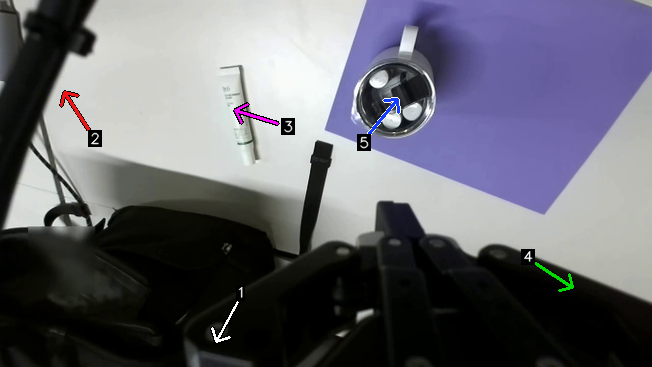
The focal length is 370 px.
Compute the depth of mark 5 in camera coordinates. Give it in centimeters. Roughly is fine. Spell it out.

Forty centimetres

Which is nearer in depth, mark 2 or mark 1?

Mark 1

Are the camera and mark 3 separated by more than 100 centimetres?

No

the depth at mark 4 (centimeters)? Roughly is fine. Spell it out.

Ten centimetres

